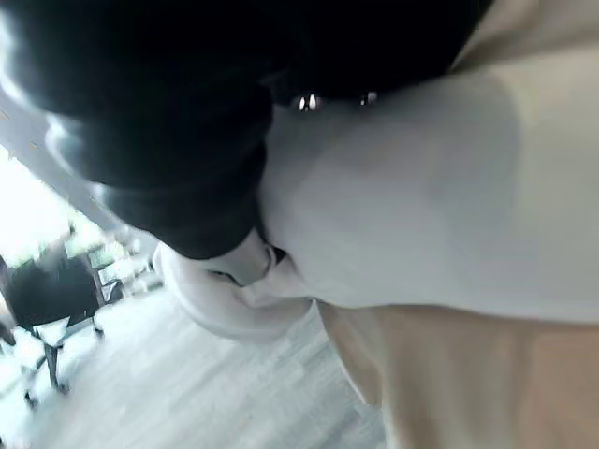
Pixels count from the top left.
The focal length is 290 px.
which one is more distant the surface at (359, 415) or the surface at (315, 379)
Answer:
surface at (315, 379)
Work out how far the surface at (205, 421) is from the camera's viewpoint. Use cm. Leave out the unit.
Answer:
90.7
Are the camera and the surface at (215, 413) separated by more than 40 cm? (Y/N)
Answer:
Y
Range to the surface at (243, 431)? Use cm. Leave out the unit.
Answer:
82.1
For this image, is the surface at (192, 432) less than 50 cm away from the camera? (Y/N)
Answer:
N
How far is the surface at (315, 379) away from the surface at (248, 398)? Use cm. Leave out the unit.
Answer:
22.6
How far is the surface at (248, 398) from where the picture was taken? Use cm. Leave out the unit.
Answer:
87.9
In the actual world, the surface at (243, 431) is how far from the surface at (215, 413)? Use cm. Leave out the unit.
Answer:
13.0
